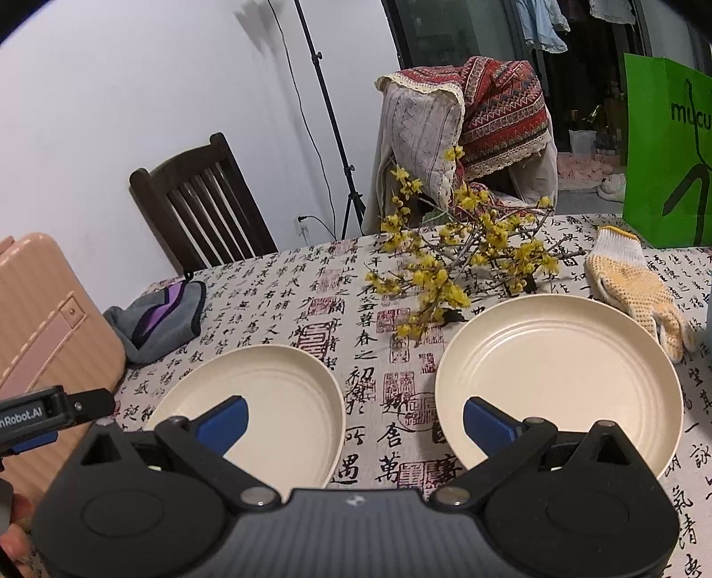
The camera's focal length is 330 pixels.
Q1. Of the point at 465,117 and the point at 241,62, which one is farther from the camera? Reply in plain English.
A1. Seen from the camera, of the point at 241,62 and the point at 465,117 the further one is the point at 241,62.

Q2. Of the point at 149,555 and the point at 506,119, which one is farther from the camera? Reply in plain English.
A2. Seen from the camera, of the point at 506,119 and the point at 149,555 the further one is the point at 506,119.

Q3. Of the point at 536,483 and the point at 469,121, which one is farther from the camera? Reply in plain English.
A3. Seen from the camera, of the point at 469,121 and the point at 536,483 the further one is the point at 469,121.

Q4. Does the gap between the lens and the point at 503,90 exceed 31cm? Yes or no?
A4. yes

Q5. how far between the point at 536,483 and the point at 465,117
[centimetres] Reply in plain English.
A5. The distance of the point at 536,483 from the point at 465,117 is about 89.6cm.

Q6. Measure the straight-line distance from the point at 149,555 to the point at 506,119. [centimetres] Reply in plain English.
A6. distance from the point at 149,555 to the point at 506,119 is roughly 99.2cm

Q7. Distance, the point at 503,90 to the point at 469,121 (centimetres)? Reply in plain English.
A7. The point at 469,121 lies at a distance from the point at 503,90 of about 15.1cm.

